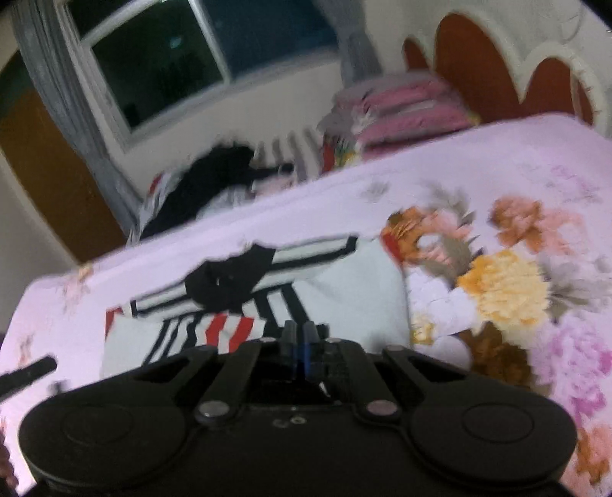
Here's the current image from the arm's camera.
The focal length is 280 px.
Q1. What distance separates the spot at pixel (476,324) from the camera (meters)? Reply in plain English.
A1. Measured from the camera, the spot at pixel (476,324) is 0.248m away.

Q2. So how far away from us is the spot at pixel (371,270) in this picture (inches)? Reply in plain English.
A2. Along the camera's viewing axis, the spot at pixel (371,270) is 13.0in out.

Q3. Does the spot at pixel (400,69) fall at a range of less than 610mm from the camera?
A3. no

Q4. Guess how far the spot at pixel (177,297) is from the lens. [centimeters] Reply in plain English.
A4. The spot at pixel (177,297) lies at roughly 43.3cm from the camera.

